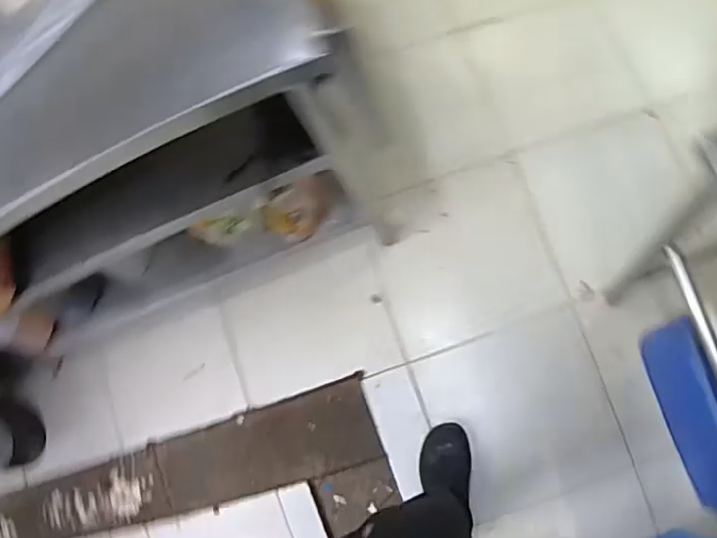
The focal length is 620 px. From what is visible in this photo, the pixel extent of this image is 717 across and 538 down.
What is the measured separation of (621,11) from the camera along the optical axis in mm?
1506

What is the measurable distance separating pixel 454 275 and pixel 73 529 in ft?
4.319

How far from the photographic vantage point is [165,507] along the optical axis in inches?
58.71

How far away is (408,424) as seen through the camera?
1.378 m

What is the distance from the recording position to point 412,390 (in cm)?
140.2

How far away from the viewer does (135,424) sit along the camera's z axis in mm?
1547

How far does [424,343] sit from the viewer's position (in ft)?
4.638

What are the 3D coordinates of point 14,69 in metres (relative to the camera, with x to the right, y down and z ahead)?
(-0.527, -0.290, 0.786)

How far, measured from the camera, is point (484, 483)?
1316 mm

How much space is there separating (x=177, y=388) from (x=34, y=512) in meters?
0.652

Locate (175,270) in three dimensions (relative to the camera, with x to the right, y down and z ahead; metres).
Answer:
(-0.441, 0.002, 1.440)

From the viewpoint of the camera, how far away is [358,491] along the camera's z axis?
4.511 ft

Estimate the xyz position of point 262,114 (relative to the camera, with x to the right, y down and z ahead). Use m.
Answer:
(-0.160, -0.247, 0.972)

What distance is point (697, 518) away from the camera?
113.1cm
